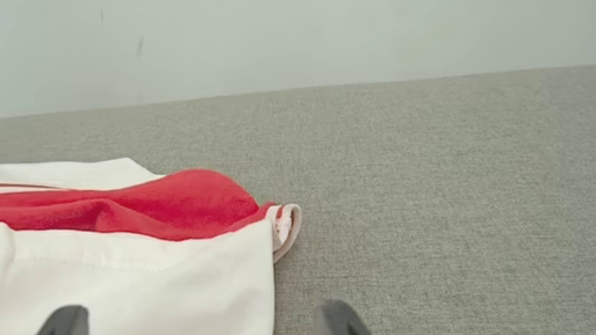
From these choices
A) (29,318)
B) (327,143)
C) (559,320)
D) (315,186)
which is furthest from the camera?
(327,143)

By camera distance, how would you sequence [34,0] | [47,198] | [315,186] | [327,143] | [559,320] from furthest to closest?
[34,0], [327,143], [315,186], [47,198], [559,320]

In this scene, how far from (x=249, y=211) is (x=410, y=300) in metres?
0.08

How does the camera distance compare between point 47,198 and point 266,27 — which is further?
point 266,27

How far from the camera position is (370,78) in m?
0.65

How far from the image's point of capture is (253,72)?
0.64 metres

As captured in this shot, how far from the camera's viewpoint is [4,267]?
19.9 centimetres

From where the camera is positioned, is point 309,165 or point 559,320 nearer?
point 559,320

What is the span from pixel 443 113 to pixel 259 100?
128mm

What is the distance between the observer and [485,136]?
361mm

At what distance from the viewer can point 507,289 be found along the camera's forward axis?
0.24 meters

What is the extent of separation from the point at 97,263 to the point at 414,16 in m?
0.49

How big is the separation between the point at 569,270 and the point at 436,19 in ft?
1.39

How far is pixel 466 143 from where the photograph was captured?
353 millimetres

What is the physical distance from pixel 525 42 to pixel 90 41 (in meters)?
0.45

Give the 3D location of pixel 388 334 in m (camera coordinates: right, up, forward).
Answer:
(0.036, -0.064, 0.219)

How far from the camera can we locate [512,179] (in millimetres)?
314

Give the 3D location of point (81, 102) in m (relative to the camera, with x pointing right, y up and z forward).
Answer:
(-0.241, 0.074, 0.646)

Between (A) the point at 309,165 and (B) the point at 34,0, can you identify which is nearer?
(A) the point at 309,165

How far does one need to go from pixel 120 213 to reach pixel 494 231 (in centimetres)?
16.9

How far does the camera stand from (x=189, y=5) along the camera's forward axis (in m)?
0.61

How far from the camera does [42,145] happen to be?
0.39m

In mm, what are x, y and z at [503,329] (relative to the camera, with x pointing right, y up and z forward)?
(79, -62, 220)
